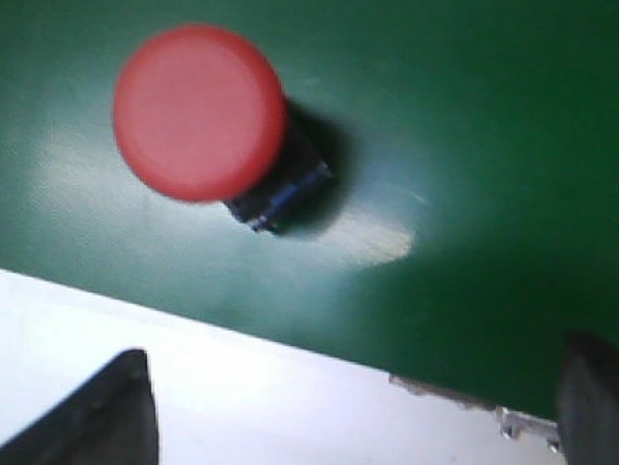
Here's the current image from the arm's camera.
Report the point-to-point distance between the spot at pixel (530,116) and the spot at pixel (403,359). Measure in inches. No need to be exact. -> 3 inches.
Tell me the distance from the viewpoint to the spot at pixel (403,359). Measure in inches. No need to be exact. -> 9 inches.
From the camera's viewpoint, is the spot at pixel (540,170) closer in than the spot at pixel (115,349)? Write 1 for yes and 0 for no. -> 1
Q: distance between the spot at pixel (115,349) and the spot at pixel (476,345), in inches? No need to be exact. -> 6 inches.
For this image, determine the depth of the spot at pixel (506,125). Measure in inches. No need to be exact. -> 9 inches.
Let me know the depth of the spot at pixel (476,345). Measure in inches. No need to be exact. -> 8 inches.
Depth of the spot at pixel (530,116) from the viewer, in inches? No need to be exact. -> 8 inches.
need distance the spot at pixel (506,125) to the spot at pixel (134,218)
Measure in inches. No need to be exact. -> 5 inches.
